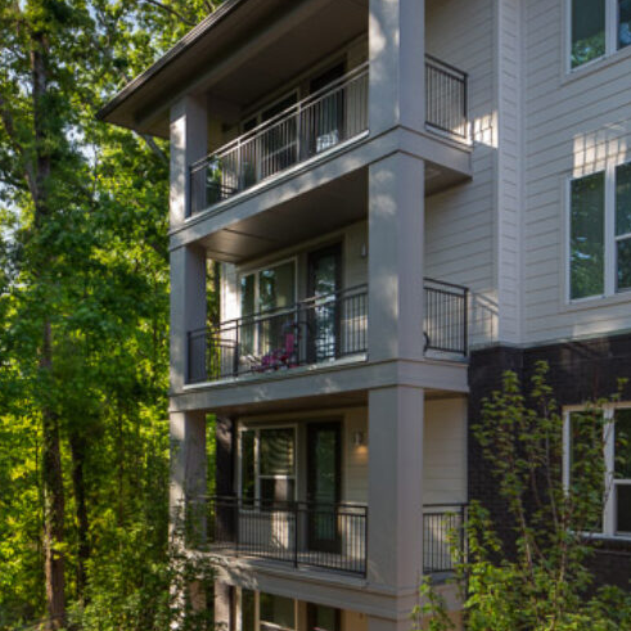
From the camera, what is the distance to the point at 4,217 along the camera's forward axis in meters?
24.5

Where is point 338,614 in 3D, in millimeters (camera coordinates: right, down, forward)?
(413, 5440, 13111)

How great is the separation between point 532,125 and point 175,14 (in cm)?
1333

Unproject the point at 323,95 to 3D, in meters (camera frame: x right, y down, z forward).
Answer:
(0.12, -3.65, 11.82)

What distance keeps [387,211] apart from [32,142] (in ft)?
37.3

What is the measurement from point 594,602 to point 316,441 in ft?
30.7

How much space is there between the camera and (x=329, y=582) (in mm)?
10396

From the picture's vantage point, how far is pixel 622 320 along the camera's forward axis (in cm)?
926

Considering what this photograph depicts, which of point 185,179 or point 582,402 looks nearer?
point 582,402

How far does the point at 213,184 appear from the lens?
616 inches

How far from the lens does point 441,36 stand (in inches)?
464

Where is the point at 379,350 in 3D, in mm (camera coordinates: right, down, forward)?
(896, 483, 10080)

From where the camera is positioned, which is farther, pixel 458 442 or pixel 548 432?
pixel 458 442

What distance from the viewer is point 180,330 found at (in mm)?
14554

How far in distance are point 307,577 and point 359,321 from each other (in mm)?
4360

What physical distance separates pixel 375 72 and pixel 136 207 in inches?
385

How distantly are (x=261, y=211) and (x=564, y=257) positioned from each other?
516 cm

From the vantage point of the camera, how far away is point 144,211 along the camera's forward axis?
59.3ft

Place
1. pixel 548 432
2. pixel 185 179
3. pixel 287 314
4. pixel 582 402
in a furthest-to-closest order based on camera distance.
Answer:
pixel 185 179
pixel 287 314
pixel 582 402
pixel 548 432

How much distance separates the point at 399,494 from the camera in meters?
9.61

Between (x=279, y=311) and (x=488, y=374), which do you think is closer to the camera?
(x=488, y=374)

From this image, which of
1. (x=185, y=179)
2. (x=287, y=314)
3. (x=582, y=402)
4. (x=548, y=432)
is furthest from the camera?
(x=185, y=179)

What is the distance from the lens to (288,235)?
558 inches
